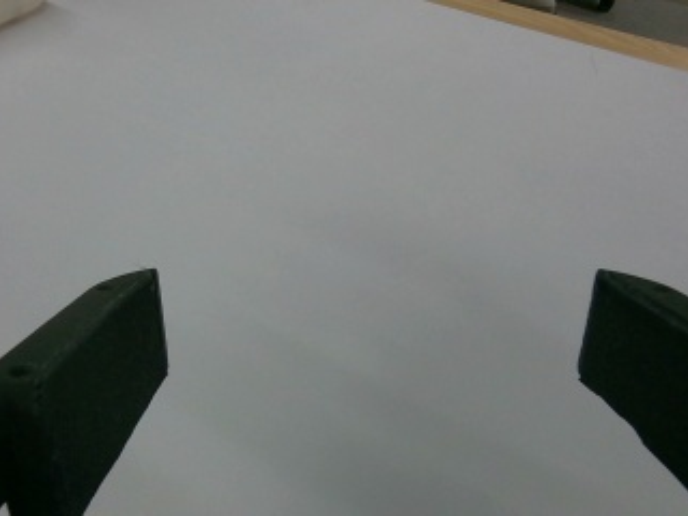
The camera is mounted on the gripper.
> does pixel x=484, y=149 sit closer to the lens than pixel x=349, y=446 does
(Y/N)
N
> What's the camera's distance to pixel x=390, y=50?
0.318 meters
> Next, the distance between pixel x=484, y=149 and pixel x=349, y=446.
0.176 meters
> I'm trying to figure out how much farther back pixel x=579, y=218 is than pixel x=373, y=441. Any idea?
0.072 meters
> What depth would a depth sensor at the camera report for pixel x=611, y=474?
0.154 meters
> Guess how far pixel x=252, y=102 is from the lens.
0.273 meters
